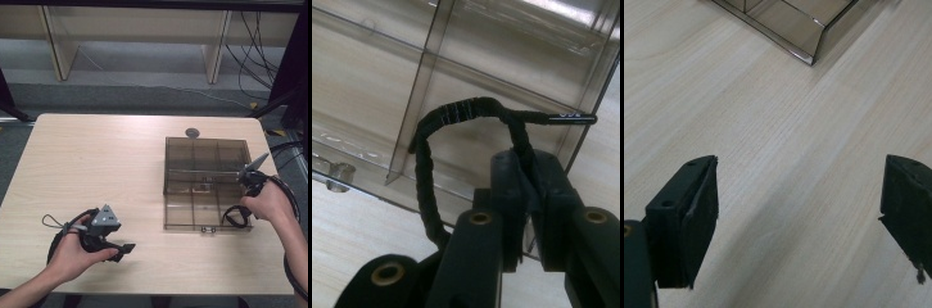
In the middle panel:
Operator: the depth at point [317, 122]?
Robot: Roughly 15.5 centimetres.
Operator: Estimate the distance between the camera and point [560, 159].
Robot: Roughly 13.6 centimetres.
Operator: Using depth, how far is point [337, 99] from point [431, 70]?
Robot: Roughly 5.2 centimetres.
Operator: Check: point [431, 70] nearer than 7 centimetres to camera?
Robot: No.
Operator: Quick check: how far is point [560, 159] from point [563, 153]?
Robot: Roughly 0.4 centimetres.
Operator: distance from camera to point [388, 240]?
Robot: Roughly 16.2 centimetres.
Operator: What's the distance from my viewpoint to point [563, 153]?
Robot: Roughly 13.5 centimetres.
Operator: Checking: how far is point [380, 138] from point [317, 122]?
Robot: Roughly 3.5 centimetres.
